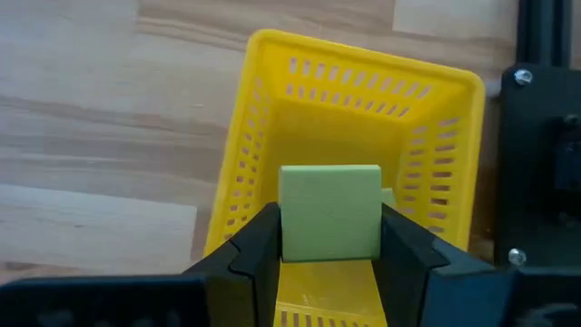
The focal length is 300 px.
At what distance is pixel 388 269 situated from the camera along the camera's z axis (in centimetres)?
7.9

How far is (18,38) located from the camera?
0.187 meters

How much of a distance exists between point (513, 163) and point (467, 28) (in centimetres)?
10.1

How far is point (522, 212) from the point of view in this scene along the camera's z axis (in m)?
0.173

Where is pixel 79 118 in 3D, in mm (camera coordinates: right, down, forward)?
(-138, -29, 187)

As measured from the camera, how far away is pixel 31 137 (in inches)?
7.22

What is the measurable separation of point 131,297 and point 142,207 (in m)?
0.168

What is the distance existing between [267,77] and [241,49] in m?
0.052

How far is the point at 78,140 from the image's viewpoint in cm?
18.6

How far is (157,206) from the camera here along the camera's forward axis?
0.614ft

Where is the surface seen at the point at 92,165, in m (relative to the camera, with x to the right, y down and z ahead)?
(-0.129, 0.001, 0.185)

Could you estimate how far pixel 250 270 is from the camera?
6.3 centimetres

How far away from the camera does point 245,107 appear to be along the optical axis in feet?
0.438

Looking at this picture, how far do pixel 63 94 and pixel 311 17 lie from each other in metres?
0.170

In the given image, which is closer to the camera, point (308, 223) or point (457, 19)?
point (308, 223)

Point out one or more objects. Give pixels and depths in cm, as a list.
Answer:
- yellow basket (364, 136): 19.3 cm
- light green block (331, 213): 9.0 cm

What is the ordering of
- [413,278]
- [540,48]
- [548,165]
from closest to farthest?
[413,278], [548,165], [540,48]

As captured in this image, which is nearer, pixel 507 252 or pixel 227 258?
pixel 227 258
